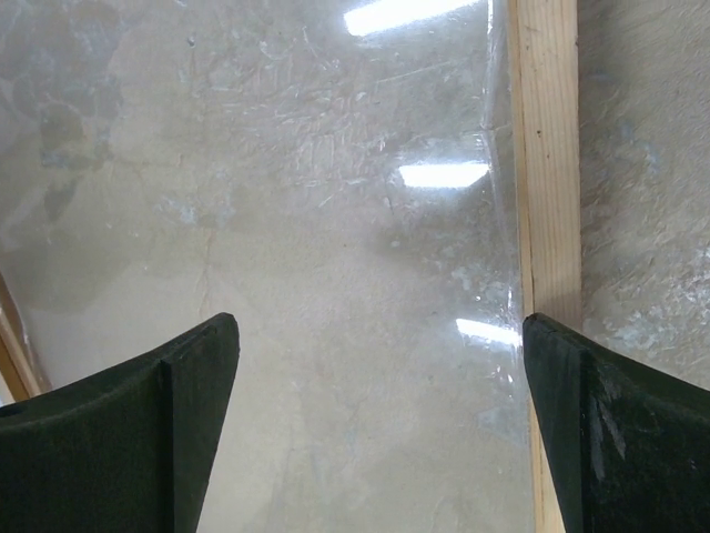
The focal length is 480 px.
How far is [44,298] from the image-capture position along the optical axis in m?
0.283

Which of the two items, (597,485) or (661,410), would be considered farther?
(597,485)

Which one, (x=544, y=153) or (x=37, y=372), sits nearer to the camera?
(x=544, y=153)

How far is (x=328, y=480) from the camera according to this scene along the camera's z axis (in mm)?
247

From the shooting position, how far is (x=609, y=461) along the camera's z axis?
89mm

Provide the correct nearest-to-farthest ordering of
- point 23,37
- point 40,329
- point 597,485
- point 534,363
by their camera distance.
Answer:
point 597,485 < point 534,363 < point 23,37 < point 40,329

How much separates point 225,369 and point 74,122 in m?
0.157

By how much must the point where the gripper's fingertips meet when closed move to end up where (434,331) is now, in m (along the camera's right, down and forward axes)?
(0.024, 0.008, 0.042)

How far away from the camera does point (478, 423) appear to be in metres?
0.198

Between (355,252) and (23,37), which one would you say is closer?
(355,252)

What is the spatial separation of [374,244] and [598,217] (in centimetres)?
8.0

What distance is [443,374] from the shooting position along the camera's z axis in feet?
0.645

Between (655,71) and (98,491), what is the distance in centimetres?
16.5

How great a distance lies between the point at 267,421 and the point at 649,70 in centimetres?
22.0

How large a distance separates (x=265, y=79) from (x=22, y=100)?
0.133 m

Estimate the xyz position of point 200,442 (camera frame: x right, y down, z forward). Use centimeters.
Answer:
(-3.8, 4.3, 12.0)

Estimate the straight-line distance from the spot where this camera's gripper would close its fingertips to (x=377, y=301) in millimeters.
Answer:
48

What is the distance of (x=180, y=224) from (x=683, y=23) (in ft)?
0.658

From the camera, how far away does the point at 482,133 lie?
0.157 metres

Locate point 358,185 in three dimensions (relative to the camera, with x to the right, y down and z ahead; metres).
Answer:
(0.002, -0.030, 0.182)

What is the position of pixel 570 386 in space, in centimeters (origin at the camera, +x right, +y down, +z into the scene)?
(5.0, 2.8, 10.8)

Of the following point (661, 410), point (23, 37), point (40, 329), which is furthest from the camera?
point (40, 329)

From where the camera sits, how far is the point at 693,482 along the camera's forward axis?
0.064 metres

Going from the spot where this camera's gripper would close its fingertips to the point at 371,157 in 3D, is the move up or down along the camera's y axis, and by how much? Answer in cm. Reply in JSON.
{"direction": "up", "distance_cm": 5.7}

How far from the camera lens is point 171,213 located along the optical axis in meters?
0.223

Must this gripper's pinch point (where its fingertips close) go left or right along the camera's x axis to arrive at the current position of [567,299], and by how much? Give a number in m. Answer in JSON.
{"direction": "right", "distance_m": 0.059}

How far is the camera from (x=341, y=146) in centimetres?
17.9
